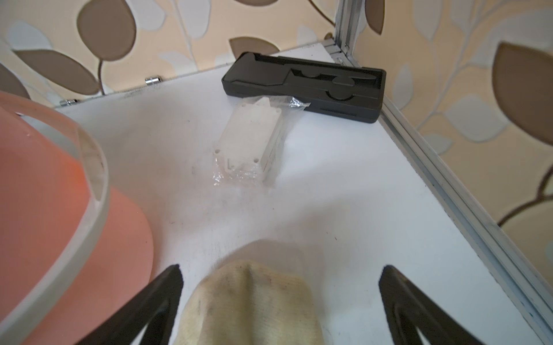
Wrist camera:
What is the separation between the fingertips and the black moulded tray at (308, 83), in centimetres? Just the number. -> 27.3
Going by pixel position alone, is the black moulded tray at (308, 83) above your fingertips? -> yes
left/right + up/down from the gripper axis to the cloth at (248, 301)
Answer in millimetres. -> 25 to the left and 74 down
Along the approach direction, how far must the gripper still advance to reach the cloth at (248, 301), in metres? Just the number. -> 0.035
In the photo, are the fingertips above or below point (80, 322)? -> above
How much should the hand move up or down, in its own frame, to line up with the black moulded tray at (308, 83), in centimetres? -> 6.6 up
